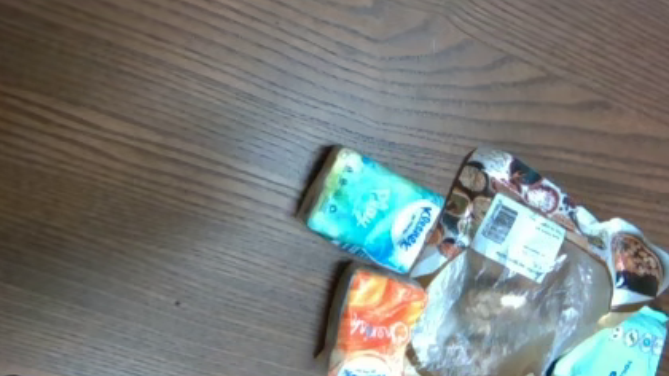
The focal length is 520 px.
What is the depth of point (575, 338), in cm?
33.9
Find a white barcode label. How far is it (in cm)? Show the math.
Position in the image: (518, 239)
Edge pixels: (483, 219), (554, 257)
Apparent size = sqrt((554 - 483)^2 + (257 - 219)^2) = 81 px
Actual size: about 5.0 cm
Distance from the camera = focal length * actual size / apparent size = 520 * 5.0 / 81 = 32.1 cm
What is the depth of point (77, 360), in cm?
32.0
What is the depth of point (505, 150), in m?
0.348
